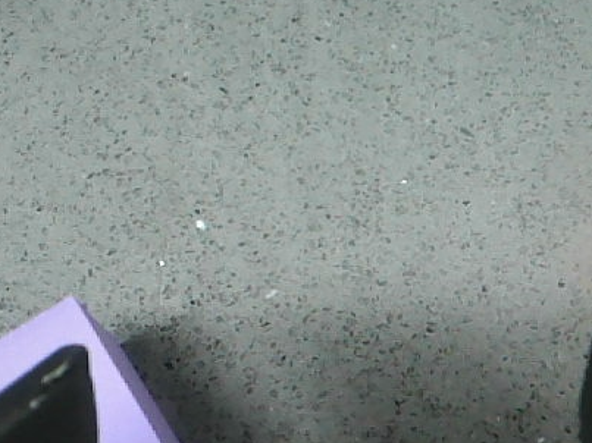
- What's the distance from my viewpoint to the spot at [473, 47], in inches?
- 12.7 in.
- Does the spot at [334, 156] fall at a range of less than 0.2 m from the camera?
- No.
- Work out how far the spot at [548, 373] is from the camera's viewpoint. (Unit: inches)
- 10.4 in.
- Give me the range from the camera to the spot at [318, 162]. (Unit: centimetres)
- 29.9 cm.
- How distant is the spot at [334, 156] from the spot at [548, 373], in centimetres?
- 11.9 cm.
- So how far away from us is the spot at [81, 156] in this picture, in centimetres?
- 30.0 cm.
